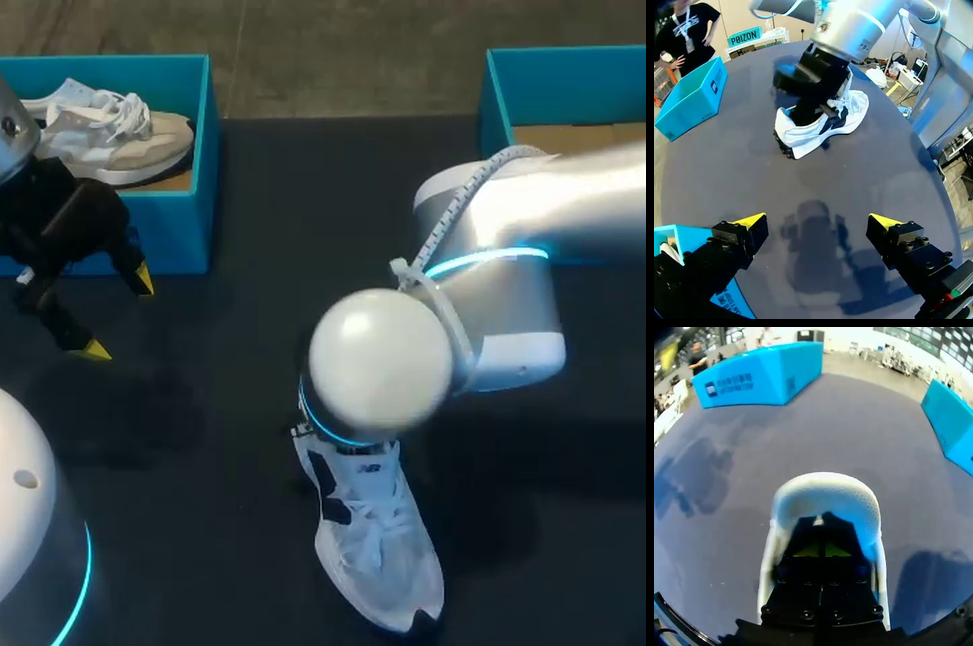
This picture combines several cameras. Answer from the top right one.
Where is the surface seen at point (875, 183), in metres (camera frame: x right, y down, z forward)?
(0.147, 0.057, 0.306)

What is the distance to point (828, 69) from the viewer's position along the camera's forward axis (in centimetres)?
17.5

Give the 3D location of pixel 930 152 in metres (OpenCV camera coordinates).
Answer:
(0.751, -0.050, 0.670)

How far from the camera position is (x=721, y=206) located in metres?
0.283

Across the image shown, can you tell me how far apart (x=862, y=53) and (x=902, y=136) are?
0.305 metres

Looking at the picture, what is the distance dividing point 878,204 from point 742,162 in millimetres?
350

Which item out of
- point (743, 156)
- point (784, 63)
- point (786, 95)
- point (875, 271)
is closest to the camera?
point (875, 271)

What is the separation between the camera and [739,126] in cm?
39.0

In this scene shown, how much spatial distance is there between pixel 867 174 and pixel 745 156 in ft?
1.027

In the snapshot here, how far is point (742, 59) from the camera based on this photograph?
660mm

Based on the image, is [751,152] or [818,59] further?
[751,152]

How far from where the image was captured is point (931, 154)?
0.676 metres

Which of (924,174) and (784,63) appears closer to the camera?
(924,174)

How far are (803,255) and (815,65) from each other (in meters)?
0.346

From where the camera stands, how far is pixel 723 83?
1.690ft

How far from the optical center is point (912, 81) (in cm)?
150.8

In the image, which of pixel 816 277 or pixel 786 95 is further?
pixel 786 95

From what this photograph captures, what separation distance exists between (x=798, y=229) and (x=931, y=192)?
37.1cm

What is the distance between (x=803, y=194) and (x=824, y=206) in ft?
0.175

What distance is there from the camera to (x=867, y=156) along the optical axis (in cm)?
33.8

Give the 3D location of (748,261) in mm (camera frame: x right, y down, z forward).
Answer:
(-42, 65, 66)

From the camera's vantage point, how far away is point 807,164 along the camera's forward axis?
1.086ft

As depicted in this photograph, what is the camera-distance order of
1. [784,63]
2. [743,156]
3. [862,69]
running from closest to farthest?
[743,156]
[784,63]
[862,69]
